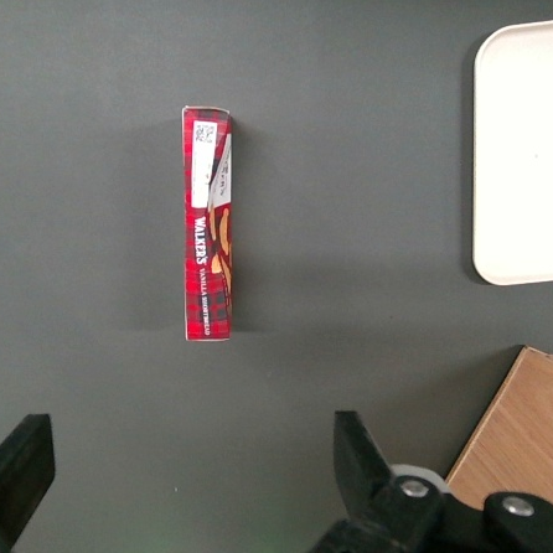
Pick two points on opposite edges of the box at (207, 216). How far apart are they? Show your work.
Real size: about 21.2 cm
Opposite edges: (207, 107), (207, 340)
Size in the image = 340 - 107 = 233 px
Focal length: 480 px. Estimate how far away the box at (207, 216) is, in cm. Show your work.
Distance from the camera = focal length * real size / size in the image = 480 * 21.2 / 233 = 43.7 cm
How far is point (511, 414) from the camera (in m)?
0.52
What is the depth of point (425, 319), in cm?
54.7
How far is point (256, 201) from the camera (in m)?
0.52
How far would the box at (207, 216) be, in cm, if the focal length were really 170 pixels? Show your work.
Distance from the camera = focal length * real size / size in the image = 170 * 21.2 / 233 = 15.5 cm
